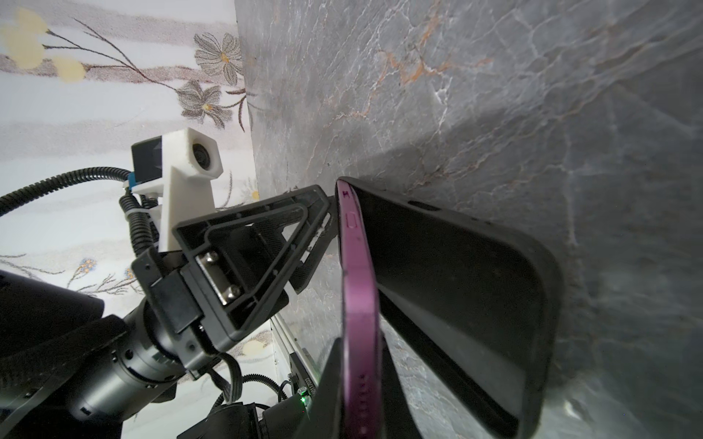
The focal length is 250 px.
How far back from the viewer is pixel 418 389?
0.154m

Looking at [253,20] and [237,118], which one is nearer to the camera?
[253,20]

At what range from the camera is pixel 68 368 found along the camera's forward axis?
141mm

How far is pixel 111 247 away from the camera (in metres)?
0.467

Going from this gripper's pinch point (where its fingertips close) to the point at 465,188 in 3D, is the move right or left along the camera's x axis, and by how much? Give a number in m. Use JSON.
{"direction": "right", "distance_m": 0.047}

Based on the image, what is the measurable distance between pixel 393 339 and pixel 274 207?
114 millimetres

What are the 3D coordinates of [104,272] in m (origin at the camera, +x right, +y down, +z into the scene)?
(-0.481, 0.109, 0.466)

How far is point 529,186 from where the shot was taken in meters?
0.086

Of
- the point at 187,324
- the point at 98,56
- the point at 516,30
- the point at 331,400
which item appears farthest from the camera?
the point at 98,56

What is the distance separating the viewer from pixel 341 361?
0.202 ft

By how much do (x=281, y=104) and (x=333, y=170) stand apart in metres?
0.165

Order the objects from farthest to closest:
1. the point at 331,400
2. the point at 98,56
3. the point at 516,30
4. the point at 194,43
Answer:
the point at 194,43
the point at 98,56
the point at 516,30
the point at 331,400

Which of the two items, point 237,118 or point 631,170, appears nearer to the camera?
point 631,170

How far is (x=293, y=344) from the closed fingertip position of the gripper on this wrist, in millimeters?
395

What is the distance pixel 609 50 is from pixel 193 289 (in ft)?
0.598

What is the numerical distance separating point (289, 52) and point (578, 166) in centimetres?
28.6

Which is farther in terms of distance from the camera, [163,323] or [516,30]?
[163,323]

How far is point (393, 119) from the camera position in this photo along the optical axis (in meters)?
0.142

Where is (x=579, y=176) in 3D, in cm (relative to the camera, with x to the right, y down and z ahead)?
(6.6, -1.0, 7.5)

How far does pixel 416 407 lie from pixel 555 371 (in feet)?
0.335

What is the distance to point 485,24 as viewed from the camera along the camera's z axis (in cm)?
9.2

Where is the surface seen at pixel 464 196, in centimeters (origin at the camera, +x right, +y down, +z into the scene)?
(4.5, -0.6, 10.9)

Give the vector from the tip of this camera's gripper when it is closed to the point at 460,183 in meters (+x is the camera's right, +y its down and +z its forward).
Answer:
(0.045, -0.062, 0.015)

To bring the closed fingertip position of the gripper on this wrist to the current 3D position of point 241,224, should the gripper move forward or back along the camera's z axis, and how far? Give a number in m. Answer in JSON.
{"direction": "forward", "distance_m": 0.048}

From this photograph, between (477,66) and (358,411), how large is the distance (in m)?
0.115

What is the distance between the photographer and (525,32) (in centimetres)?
8.2

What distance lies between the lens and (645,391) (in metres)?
0.068
